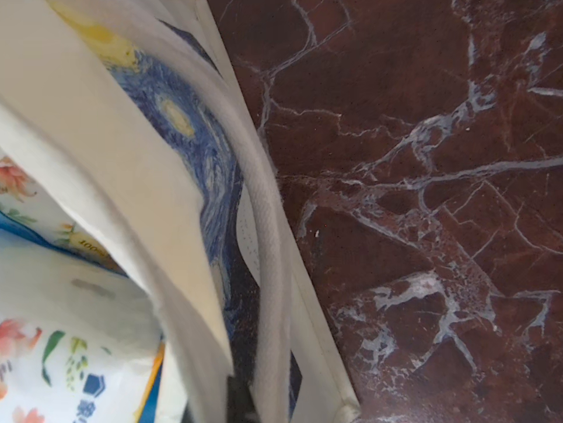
Query: Checking: how far is the spot at (193, 381) from my camera right now, in meters?
Result: 0.081 meters
Query: What's the range from the camera to the spot at (478, 352), in meters?
Result: 0.343 meters
Query: Work out how far the spot at (327, 205) is from the camera's viewpoint. Give it in meters.
Result: 0.339 meters
Query: Depth reading at the spot at (542, 83), in meters?
Result: 0.321 meters
Query: How much distance separates the camera from the spot at (345, 98), in meters?
Result: 0.330 meters
Query: Check whether the distance from the camera to the spot at (300, 6) is below 0.8 meters. Answer yes or no.
Result: yes
Query: From where this photo was taken, how far away is the spot at (324, 106), in meters?
Result: 0.332 meters
